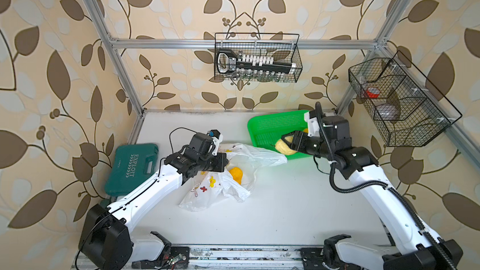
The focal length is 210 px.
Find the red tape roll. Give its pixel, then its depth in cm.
(372, 92), 82.8 cm
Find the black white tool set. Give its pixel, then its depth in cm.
(228, 61), 85.5 cm
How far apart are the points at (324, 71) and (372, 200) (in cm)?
77.6
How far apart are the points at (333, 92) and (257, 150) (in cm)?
62.0
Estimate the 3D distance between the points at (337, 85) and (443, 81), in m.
0.466
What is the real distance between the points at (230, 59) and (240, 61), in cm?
3.9
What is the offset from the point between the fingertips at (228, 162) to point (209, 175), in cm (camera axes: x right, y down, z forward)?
-7.0, 4.6, -1.4
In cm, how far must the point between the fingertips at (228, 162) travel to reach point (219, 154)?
10.8
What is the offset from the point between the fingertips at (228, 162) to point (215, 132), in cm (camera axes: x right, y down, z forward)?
-4.7, -11.8, -6.6
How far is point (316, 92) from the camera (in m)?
1.175
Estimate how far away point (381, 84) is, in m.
0.892
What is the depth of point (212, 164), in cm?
69.7
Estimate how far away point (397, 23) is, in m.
0.850
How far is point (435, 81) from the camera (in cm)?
68.2
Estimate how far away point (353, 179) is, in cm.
50.5
